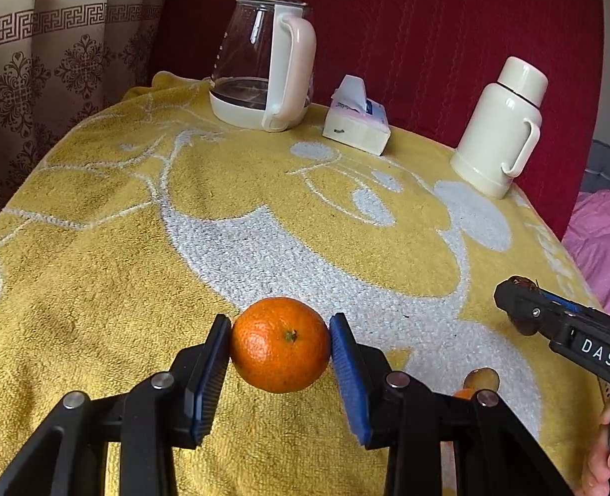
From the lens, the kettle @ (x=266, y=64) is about thirty-five centimetres away.
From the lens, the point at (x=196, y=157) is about twenty-nine centimetres away.
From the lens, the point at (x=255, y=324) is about eleven centimetres away.
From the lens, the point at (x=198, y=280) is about nineteen centimetres away.
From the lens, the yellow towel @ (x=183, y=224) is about twenty-three centimetres away.
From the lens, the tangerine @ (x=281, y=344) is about ten centimetres away.
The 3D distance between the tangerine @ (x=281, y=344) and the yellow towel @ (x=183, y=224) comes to sixteen centimetres.
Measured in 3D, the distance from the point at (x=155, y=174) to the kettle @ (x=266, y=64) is twenty-one centimetres.
